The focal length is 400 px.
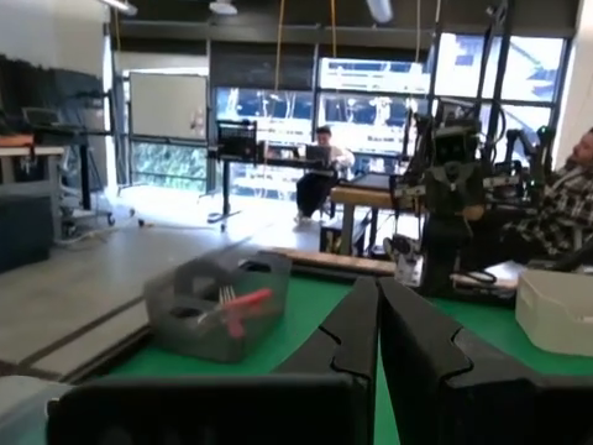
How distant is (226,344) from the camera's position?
489 mm

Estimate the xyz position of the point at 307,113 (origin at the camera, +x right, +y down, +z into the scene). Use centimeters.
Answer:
(12.5, -117.8, 434.6)

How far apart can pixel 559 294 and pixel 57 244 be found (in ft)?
12.357

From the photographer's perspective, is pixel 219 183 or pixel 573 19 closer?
pixel 573 19

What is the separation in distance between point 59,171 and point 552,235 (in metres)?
3.784

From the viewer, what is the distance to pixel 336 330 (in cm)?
7.3

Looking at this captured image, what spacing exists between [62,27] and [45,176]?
6.444 feet

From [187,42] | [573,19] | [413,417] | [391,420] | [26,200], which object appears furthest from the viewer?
[187,42]

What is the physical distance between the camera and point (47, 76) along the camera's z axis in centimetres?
393.9

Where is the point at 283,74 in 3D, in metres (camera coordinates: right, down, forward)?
(-0.128, -1.596, 4.382)

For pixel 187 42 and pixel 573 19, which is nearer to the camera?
pixel 573 19

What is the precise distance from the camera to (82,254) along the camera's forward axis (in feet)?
11.236

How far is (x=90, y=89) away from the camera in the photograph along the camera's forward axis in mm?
4143

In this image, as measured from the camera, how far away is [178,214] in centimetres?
455.1

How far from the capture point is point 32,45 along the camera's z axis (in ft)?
14.053

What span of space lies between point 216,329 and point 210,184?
436.3 cm

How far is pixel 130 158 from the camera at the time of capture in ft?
16.462
